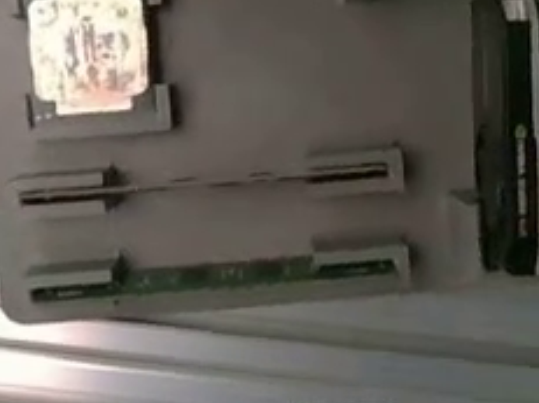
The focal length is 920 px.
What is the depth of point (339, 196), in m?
0.359
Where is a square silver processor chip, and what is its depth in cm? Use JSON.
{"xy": [87, 26], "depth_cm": 34.2}
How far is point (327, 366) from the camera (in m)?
0.371
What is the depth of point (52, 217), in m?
0.358
